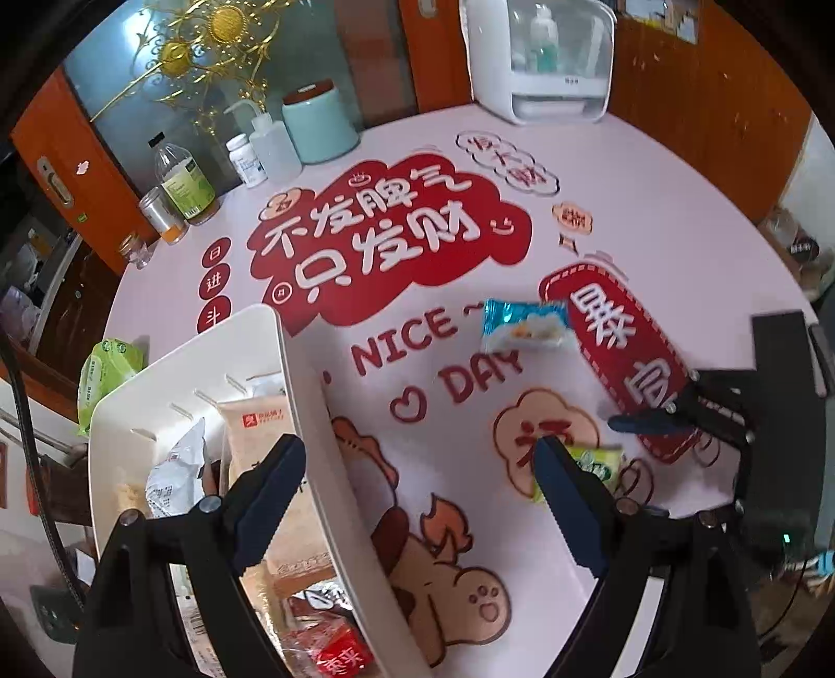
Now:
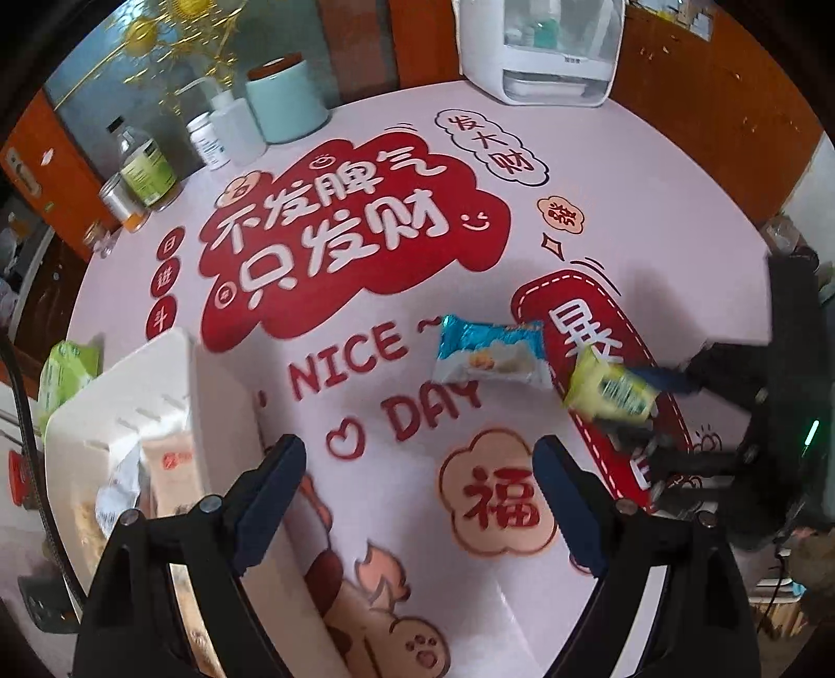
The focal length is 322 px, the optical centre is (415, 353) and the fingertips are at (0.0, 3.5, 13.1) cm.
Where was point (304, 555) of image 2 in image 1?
[371, 514]
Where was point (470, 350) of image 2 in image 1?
[511, 324]
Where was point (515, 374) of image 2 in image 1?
[549, 340]
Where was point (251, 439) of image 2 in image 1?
[322, 408]
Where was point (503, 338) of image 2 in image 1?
[538, 311]
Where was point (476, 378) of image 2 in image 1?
[517, 347]
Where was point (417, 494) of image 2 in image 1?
[474, 449]
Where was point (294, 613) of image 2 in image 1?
[364, 572]
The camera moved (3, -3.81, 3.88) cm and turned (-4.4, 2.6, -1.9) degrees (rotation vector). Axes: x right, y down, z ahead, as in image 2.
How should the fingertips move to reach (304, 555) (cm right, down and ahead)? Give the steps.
Match in image 1: (371, 514)
Lens distortion: too large to triangulate
Estimated depth ≈ 18.0 cm
Right of the camera ≈ -7.7 cm
Down from the camera ≈ 14.0 cm
From the fingertips = (right, down, depth) − fingertips = (-7.7, 14.0, 18.0) − (0.0, 3.5, 13.1) = (-7.7, 10.5, 4.9) cm
If I closed now, would that point be between the fingertips? no
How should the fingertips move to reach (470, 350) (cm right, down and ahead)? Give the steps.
Match in image 1: (511, 324)
Lens distortion: small
With the camera's turn undone = (511, 324) rotated by (4.4, -2.6, 1.9) degrees = (497, 302)
Shift in y = 302 − 350 = -48 px
Pixels from centre = 302 − 353 = -51 px
Depth = (focal length × move down − pixels from centre × move ahead) ÷ shift = (322 × (-3.81) − (-51) × 3.88) ÷ (-48) = (-1226.82 − (-197.88)) ÷ (-48) = -1028.94 ÷ (-48) = 21.4 cm
Right of the camera = (x − centre x) × depth ÷ focal length = (470 − 415) × 21.4 ÷ 322 = 3.7 cm
Down from the camera = (y − centre y) × depth ÷ focal length = (350 − 353) × 21.4 ÷ 322 = -0.2 cm
From the fingertips = (right, down, depth) − fingertips = (3.7, -0.2, 21.4) − (0.0, 3.5, 13.1) = (3.7, -3.7, 8.3) cm
If I closed now, would that point be between the fingertips? no
